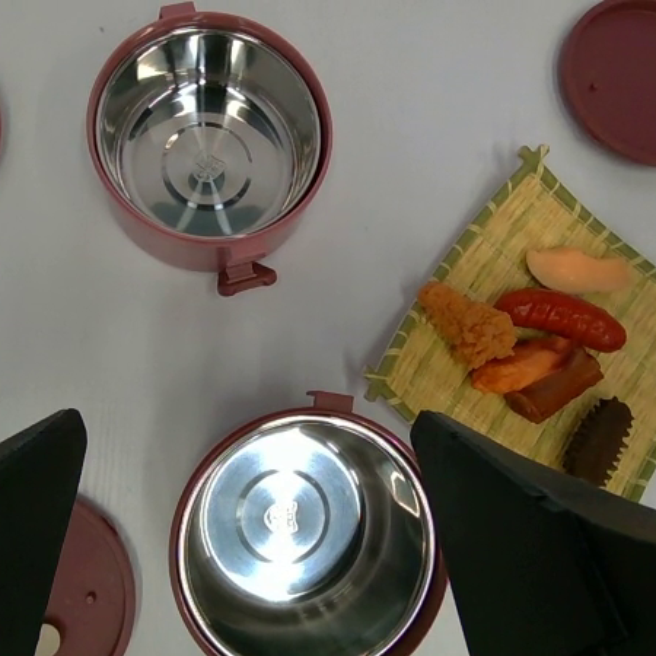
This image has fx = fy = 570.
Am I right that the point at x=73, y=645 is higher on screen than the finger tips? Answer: no
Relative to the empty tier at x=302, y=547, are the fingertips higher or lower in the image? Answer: higher
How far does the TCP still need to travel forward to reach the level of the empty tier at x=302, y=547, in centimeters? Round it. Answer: around 6 centimeters
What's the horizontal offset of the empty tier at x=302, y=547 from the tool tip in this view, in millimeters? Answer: right by 29 millimeters
